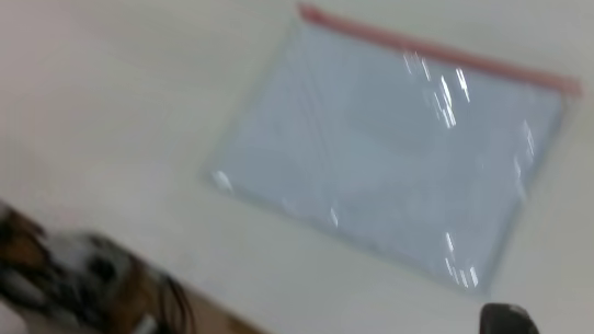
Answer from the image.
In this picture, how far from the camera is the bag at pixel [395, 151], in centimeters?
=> 66.4 centimeters
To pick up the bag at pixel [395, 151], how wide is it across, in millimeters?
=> 303 millimeters
